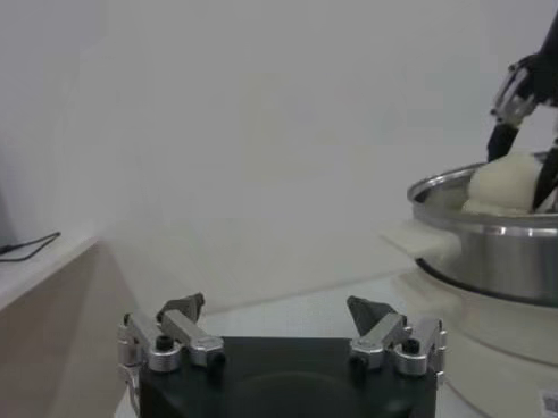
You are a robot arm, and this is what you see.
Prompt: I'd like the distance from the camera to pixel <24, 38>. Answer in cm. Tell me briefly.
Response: The depth of pixel <24, 38> is 62.7 centimetres.

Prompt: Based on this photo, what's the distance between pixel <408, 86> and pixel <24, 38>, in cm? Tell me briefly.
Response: From pixel <408, 86> to pixel <24, 38> it is 67.7 centimetres.

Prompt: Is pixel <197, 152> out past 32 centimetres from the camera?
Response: Yes

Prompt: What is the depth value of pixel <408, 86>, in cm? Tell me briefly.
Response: The distance between the lens and pixel <408, 86> is 66.7 centimetres.

